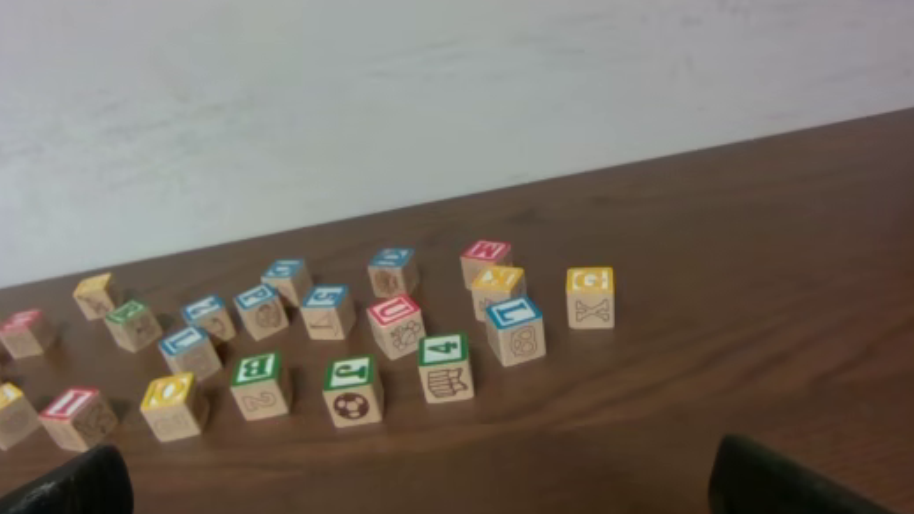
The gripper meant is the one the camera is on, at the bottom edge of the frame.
Tell me the sideways offset of the block at (515, 324) relative to the end effector.
Right: 6.4 cm.
Identify whether the wooden cube at (261, 377) is left or right of the gripper in the image.
Left.
How much farther forward along the tool axis is the block at (515, 324) than the fingertips?
24.4 cm.
